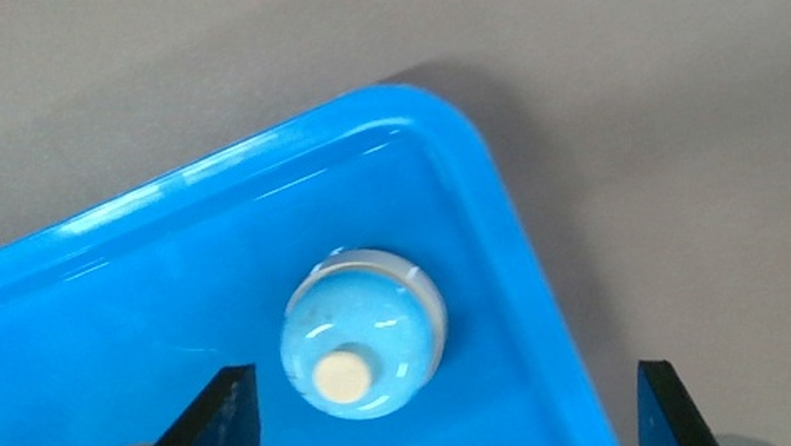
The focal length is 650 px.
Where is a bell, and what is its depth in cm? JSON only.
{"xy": [364, 333], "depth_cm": 23.2}
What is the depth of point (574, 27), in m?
0.243
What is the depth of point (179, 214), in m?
0.243
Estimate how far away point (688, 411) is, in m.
0.122
